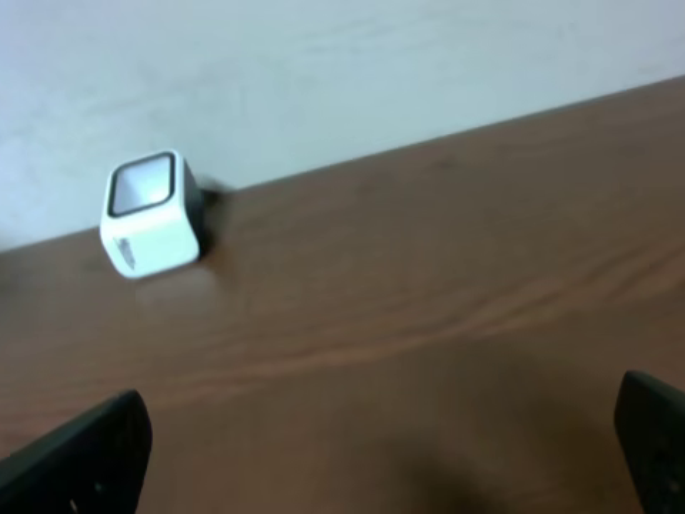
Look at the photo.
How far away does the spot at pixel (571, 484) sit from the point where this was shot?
Approx. 21.8 cm.

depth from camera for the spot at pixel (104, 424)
Approx. 8.2 cm.

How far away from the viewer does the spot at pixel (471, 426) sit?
Approx. 25.8 cm.

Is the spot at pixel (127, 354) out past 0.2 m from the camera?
Yes.

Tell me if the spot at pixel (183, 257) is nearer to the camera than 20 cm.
No.

